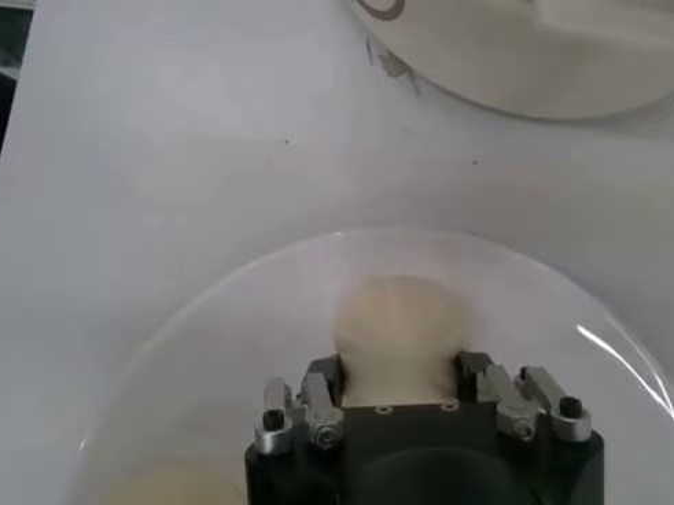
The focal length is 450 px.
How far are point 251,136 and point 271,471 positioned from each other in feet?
0.63

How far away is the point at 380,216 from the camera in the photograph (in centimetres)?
26.0

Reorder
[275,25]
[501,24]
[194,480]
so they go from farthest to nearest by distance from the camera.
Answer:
1. [275,25]
2. [194,480]
3. [501,24]

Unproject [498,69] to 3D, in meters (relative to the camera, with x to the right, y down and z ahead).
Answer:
(0.079, -0.089, 0.215)

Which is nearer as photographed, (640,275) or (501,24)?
(501,24)

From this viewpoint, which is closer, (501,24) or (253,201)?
(501,24)

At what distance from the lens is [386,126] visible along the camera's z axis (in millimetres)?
271

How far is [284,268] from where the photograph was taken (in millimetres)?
237

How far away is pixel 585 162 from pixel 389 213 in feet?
0.42

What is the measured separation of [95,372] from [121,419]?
0.03 meters

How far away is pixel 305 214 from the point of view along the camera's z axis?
261 millimetres

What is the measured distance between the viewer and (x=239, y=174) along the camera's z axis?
0.872 feet

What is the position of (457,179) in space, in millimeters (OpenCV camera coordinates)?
(72, -44, 264)

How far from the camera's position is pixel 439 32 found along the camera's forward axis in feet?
0.72

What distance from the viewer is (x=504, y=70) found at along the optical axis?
0.701 ft

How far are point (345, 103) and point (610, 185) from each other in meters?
0.17

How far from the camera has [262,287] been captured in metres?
0.24

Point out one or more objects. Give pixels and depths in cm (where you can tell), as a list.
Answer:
- plate [593, 362]: 22.8 cm
- steamer-side baozi [400, 321]
